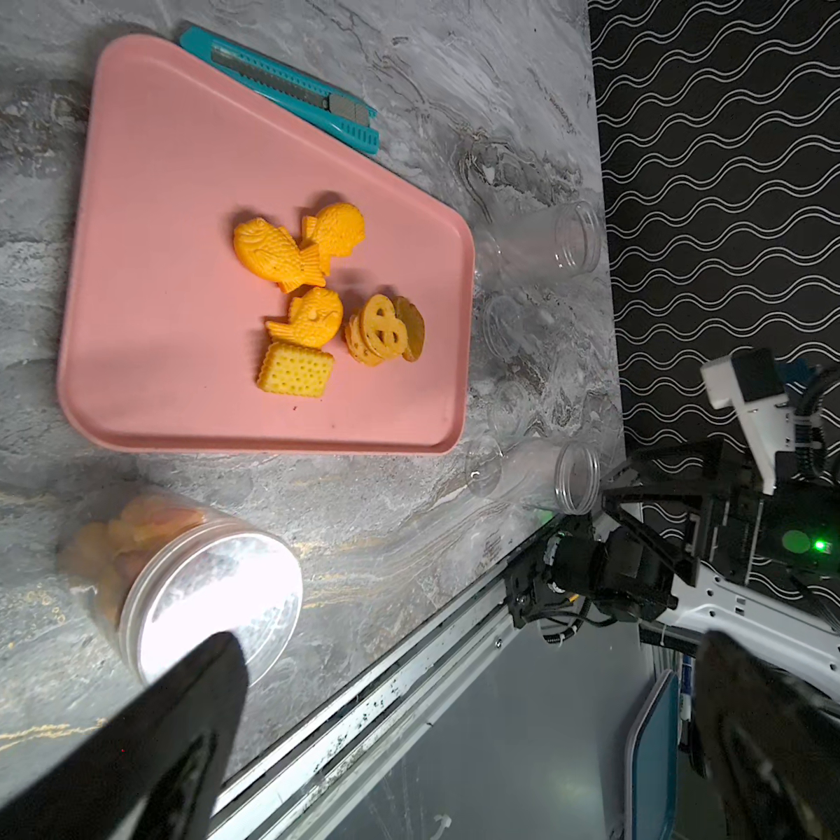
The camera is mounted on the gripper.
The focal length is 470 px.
Answer true or false: in the wrist camera view, the gripper is to the right of the teal box cutter.

true

If one sentence says the teal box cutter is not left of centre and another says the teal box cutter is not right of centre, which sentence is correct, the second or the first?

the second

